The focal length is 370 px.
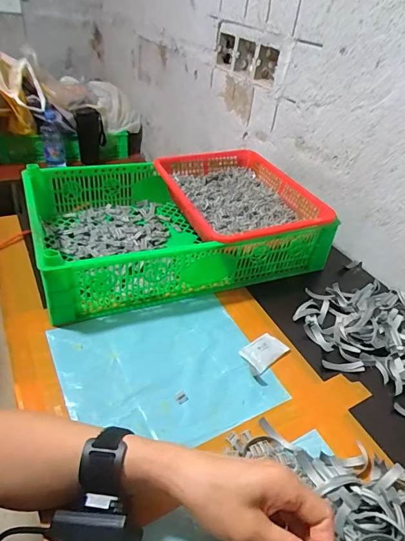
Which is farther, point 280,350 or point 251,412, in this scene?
point 280,350

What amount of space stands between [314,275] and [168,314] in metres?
0.29

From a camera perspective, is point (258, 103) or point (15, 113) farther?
point (15, 113)

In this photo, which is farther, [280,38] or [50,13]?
[50,13]

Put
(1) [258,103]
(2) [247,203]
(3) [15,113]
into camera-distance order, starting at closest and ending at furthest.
(2) [247,203] → (1) [258,103] → (3) [15,113]

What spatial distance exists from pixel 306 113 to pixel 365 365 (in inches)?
19.98

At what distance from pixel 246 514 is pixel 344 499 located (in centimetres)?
14.1

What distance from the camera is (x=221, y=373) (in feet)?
1.55

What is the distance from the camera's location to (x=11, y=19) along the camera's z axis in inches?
54.96

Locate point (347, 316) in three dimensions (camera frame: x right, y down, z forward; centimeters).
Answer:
(22.4, 7.0, 57.7)

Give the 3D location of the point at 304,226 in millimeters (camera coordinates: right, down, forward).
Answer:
(156, -68, 576)

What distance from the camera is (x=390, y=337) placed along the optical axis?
536 millimetres

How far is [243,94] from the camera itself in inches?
35.78

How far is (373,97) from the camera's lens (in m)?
0.62

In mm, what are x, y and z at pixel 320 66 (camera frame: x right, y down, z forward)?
(221, -380, 698)

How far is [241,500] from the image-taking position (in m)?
0.28

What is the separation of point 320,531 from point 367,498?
0.334ft

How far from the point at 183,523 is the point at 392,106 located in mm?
635

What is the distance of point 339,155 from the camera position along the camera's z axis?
0.70 m

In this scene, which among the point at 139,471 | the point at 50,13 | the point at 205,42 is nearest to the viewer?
the point at 139,471

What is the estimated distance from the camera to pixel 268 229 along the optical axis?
551mm

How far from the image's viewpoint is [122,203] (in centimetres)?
73.5

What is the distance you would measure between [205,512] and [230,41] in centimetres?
102.3
